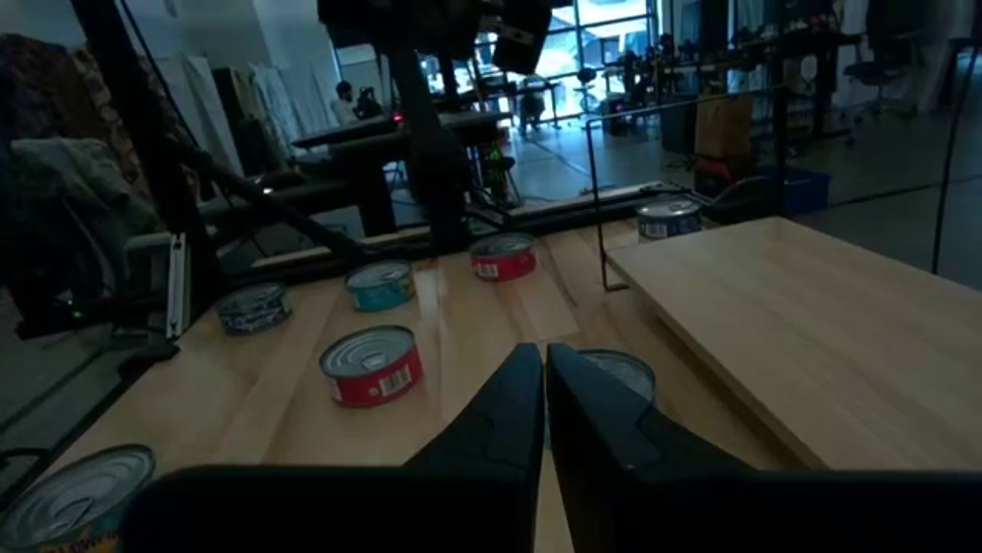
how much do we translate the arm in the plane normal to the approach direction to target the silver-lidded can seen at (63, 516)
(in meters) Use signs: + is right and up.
[-0.278, -0.189]
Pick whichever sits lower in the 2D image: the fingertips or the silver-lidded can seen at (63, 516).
the silver-lidded can seen at (63, 516)
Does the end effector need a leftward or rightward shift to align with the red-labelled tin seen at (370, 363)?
left
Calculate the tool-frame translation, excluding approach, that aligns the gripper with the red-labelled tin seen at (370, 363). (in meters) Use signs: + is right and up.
[-0.116, -0.157]
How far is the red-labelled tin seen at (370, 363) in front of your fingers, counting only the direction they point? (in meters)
0.272
